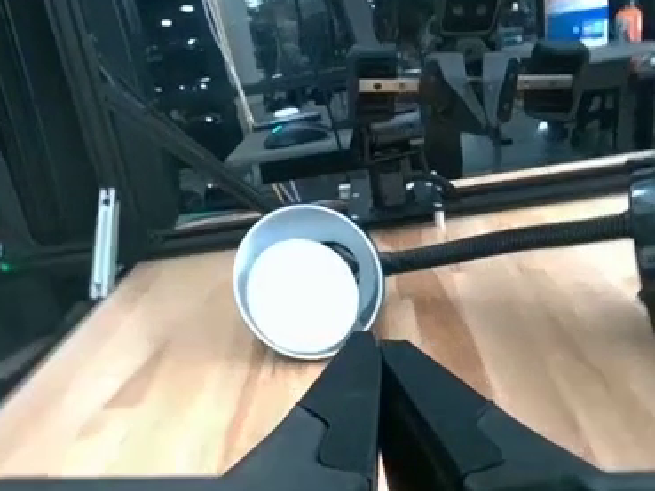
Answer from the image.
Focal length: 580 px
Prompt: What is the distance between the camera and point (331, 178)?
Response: About 106.3 cm from the camera.

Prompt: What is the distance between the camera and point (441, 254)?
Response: About 51.3 cm from the camera.

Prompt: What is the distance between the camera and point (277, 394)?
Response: About 43.2 cm from the camera.

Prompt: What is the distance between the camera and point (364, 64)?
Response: About 47.1 cm from the camera.

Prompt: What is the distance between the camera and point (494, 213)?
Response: About 72.6 cm from the camera.

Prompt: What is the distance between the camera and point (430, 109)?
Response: About 47.2 cm from the camera.

